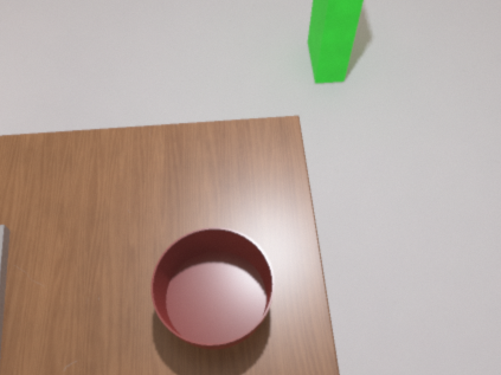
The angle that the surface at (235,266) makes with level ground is 0 deg.
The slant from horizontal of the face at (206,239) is 84 deg.
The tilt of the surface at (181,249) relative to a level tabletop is 84 deg.
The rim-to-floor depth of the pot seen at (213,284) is 0.043 m.
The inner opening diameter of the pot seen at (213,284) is 0.111 m.
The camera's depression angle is 59 deg.
